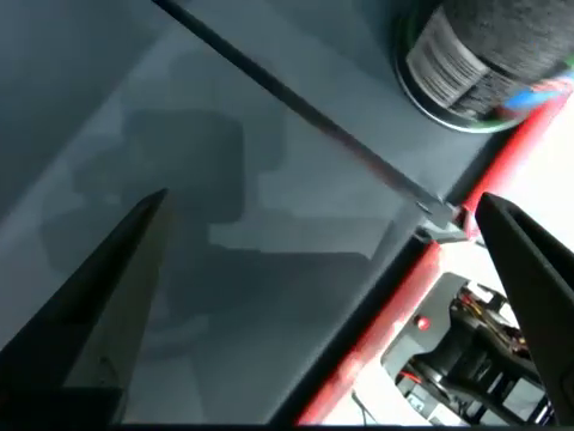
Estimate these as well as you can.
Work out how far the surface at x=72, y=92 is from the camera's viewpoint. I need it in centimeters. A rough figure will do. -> 17 cm.
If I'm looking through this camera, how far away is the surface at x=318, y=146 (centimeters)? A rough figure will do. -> 17 cm.
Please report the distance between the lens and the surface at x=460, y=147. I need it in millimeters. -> 162 mm.
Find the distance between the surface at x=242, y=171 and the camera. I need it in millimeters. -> 167 mm.
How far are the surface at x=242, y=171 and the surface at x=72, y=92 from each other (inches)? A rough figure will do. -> 3 in.
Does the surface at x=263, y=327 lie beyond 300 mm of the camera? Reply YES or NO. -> NO.
